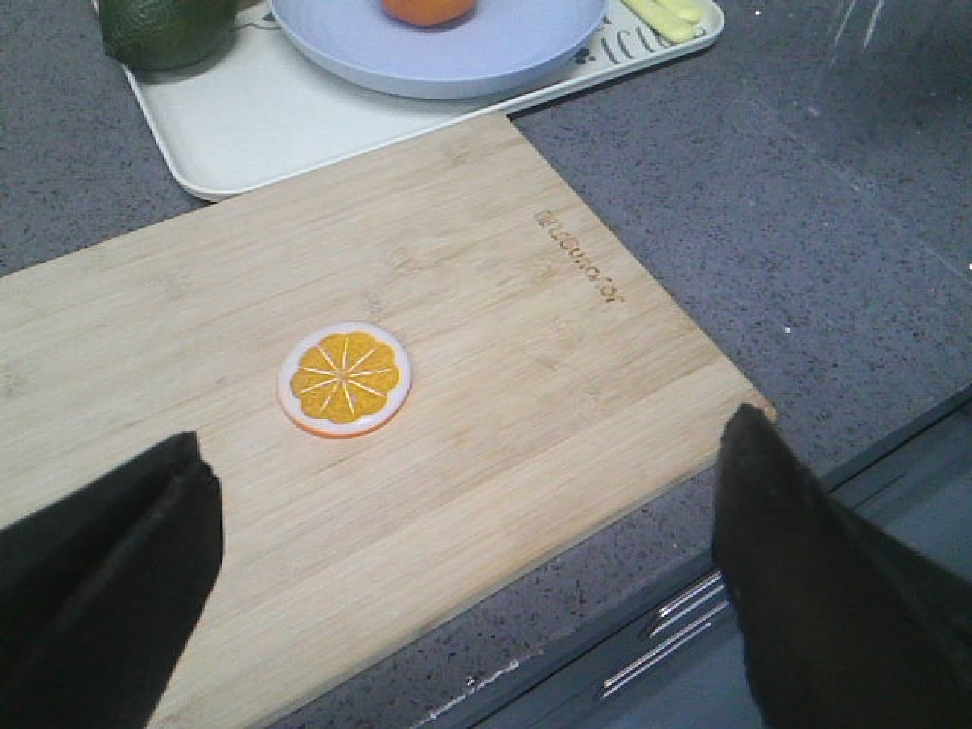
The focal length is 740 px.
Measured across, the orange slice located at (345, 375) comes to six centimetres.
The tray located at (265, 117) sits forty-five centimetres from the camera.
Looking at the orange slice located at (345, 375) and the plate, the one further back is the plate.
